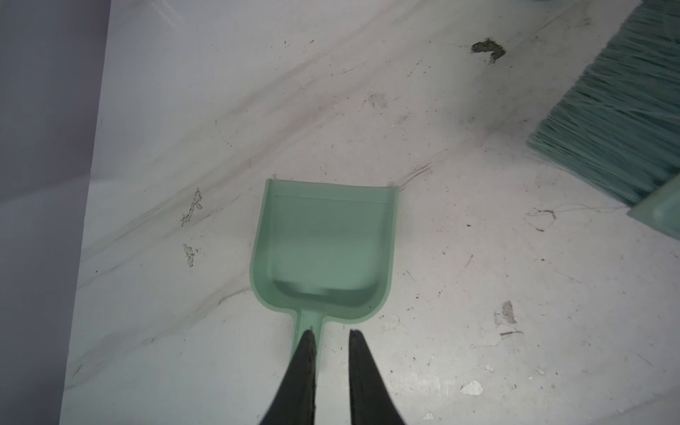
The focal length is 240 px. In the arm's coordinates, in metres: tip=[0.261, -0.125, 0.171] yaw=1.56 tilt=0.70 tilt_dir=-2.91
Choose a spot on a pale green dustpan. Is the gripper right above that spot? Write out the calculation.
Pale green dustpan: at (324, 239)
Where the gripper would land: (361, 296)
Offset right in the picture ≈ -0.039 m
Offset up in the picture ≈ 0.054 m
Picture right, in the arm's axes = (cos(yaw), sin(yaw)) = (cos(1.56), sin(1.56)) = (0.011, 1.000)
Picture up, in the arm's axes = (-sin(yaw), cos(yaw)) = (-1.000, 0.011)
Move = offset right × picture right + offset up × picture up = -0.039 × (0.011, 1.000) + 0.054 × (-1.000, 0.011) = (-0.054, -0.038) m
Target = tip + move = (0.261, -0.125) + (-0.054, -0.038) = (0.207, -0.163) m
Length of the move = √((-0.054)² + (-0.038)²) = 0.066 m
Lined up (within 0.02 m)? 0.066 ≥ 0.02, so no
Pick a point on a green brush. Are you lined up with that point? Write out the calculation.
Green brush: at (607, 133)
Where the gripper would land: (361, 296)
Offset right in the picture ≈ 0.145 m
Offset up in the picture ≈ 0.094 m
Picture right, in the arm's axes = (cos(yaw), sin(yaw)) = (cos(1.56), sin(1.56)) = (0.011, 1.000)
Picture up, in the arm's axes = (-sin(yaw), cos(yaw)) = (-1.000, 0.011)
Move = offset right × picture right + offset up × picture up = 0.145 × (0.011, 1.000) + 0.094 × (-1.000, 0.011) = (-0.092, 0.146) m
Target = tip + move = (0.261, -0.125) + (-0.092, 0.146) = (0.169, 0.021) m
Length of the move = √((-0.092)² + 0.146²) = 0.173 m
Lined up (within 0.02 m)? 0.173 ≥ 0.02, so no
